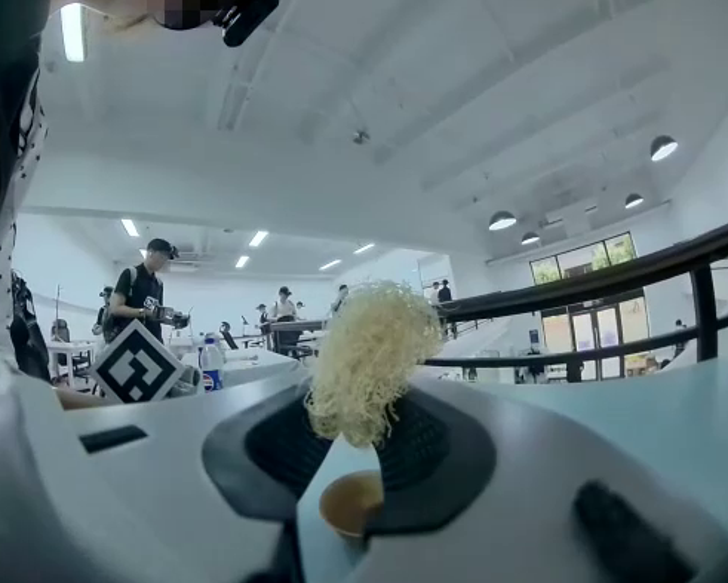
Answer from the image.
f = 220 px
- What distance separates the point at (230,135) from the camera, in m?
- 2.288 m
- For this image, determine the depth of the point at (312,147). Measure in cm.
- 308.1 cm
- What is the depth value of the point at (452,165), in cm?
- 413.7 cm
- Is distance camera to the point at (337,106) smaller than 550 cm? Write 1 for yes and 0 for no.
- 1
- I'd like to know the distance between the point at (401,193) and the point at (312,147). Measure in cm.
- 209.9 cm
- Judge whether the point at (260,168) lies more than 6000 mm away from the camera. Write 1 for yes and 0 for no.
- 0
